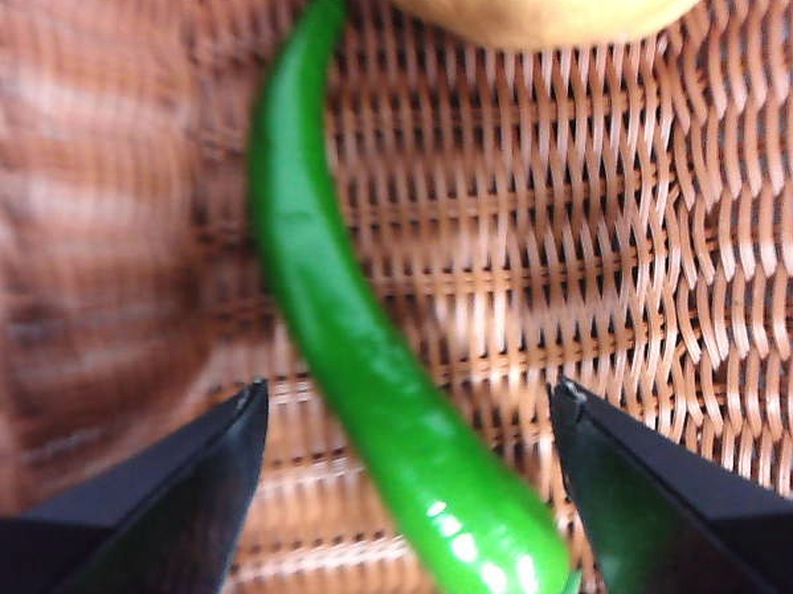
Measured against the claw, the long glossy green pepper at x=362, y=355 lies left.
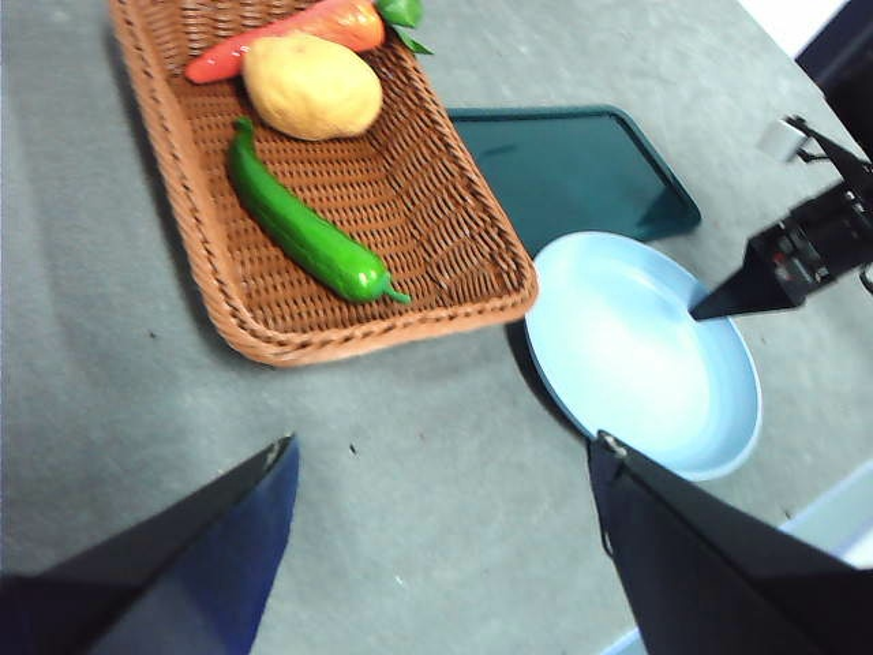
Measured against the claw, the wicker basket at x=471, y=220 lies right.
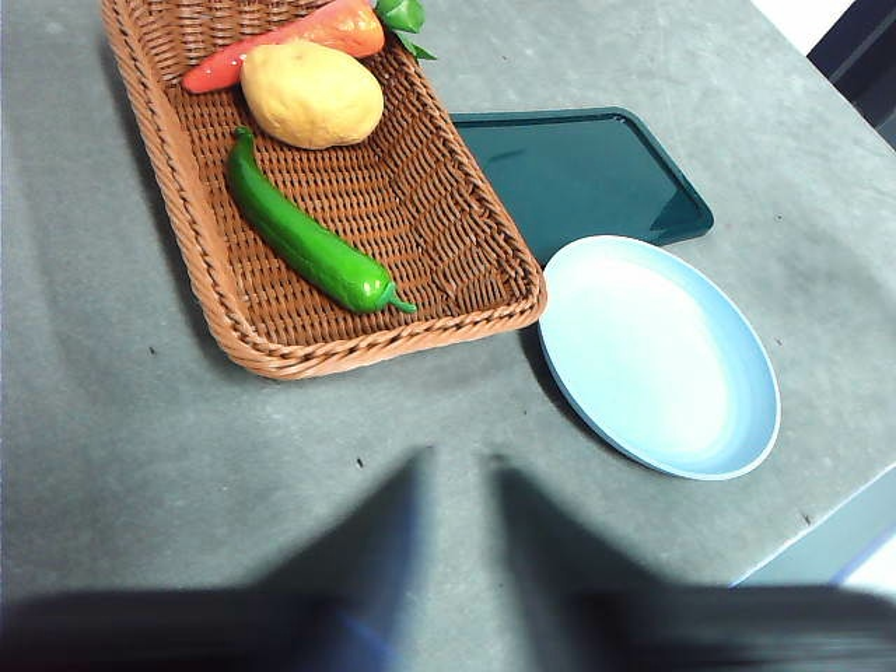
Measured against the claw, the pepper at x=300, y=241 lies left.
